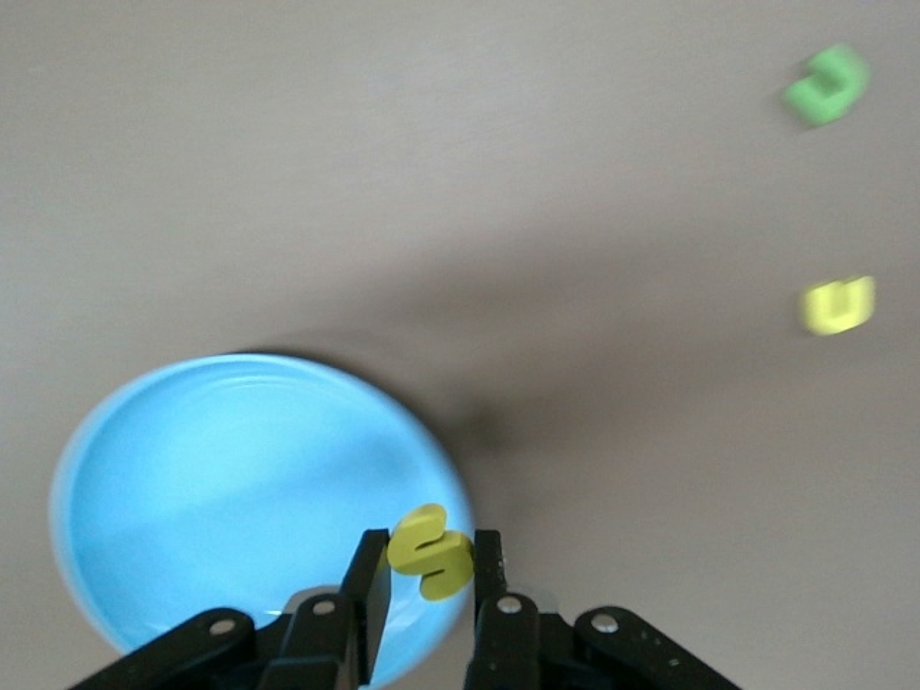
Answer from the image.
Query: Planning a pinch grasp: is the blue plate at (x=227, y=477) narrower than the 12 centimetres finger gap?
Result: No
